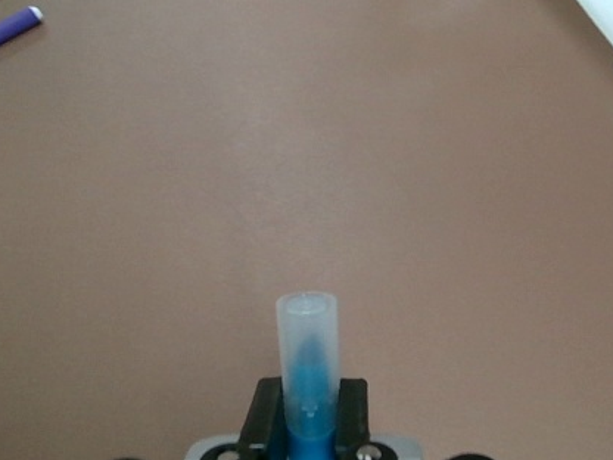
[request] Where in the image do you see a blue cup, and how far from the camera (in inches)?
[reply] The camera can't see the blue cup from here.
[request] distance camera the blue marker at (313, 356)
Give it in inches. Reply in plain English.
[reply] That's 5.7 inches.
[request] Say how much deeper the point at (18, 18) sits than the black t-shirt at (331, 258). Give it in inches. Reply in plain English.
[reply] There isn't a black t-shirt in this view.
